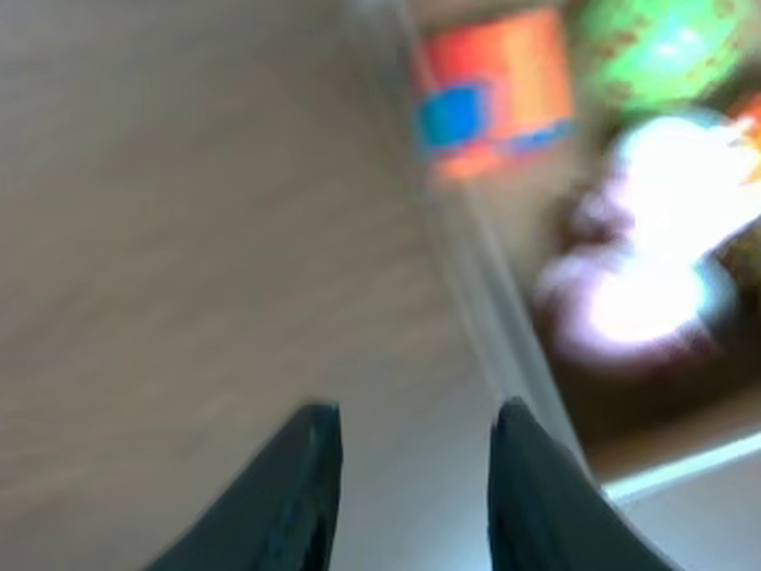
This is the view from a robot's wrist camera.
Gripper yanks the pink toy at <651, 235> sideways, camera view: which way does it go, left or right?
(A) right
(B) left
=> B
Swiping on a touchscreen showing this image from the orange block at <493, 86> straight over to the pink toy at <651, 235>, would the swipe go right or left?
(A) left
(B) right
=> B
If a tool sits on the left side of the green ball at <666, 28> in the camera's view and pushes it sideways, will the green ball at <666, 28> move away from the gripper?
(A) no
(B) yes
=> B
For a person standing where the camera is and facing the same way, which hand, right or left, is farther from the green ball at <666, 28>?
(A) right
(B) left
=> B
